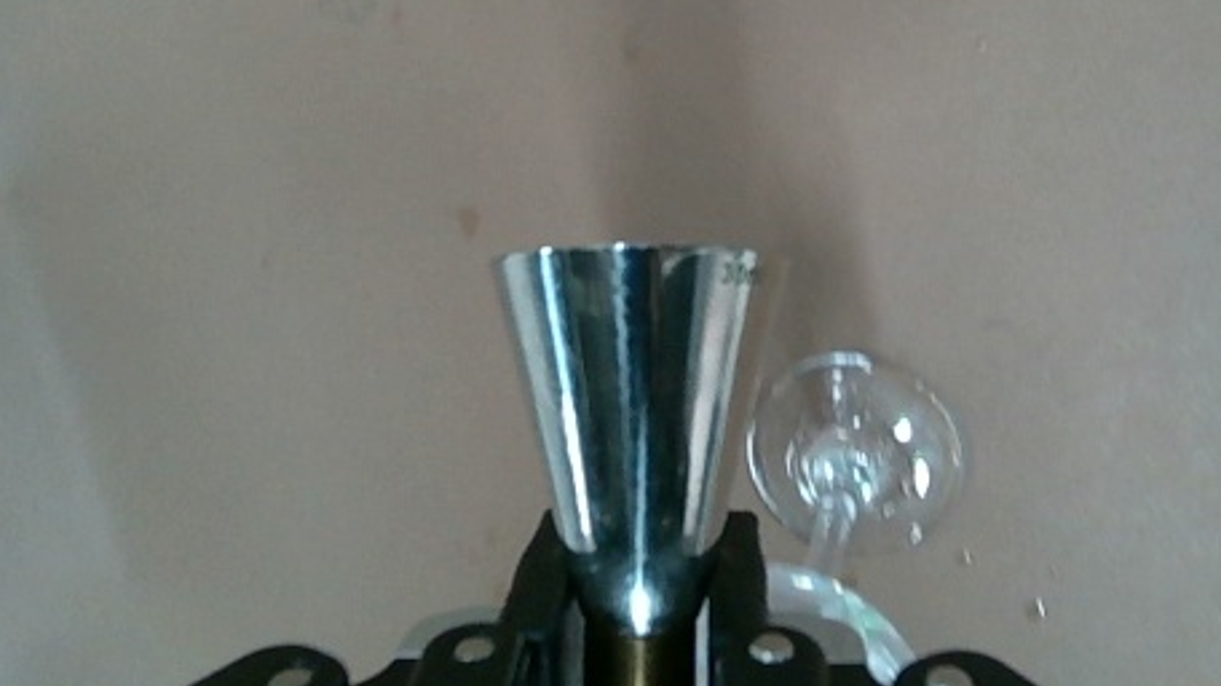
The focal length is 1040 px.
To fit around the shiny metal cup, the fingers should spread 27 mm.
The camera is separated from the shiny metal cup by 125 mm.
